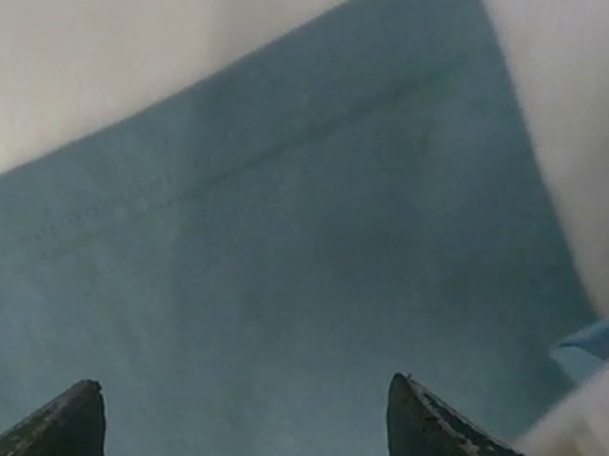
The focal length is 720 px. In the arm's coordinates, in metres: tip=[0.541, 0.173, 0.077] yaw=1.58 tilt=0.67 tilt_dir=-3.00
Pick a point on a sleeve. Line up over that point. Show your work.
Sleeve: pixel (231, 275)
Going straight down, the gripper lands at: (265, 344)
Error right in the picture ≈ -0.009 m
Error up in the picture ≈ 0.019 m
Picture right, in the arm's axes = (cos(yaw), sin(yaw)) = (cos(1.58), sin(1.58)) = (-0.009, 1.000)
Picture up, in the arm's axes = (-sin(yaw), cos(yaw)) = (-1.000, -0.009)
Move = error right × picture right + error up × picture up = -0.009 × (-0.009, 1.000) + 0.019 × (-1.000, -0.009) = (-0.019, -0.009) m
Goal = tip + move = (0.541, 0.173) + (-0.019, -0.009) = (0.522, 0.164) m
Length of the move = √((-0.019)² + (-0.009)²) = 0.021 m
Lined up before the move (within 0.02 m)? 0.021 ≥ 0.02, so no
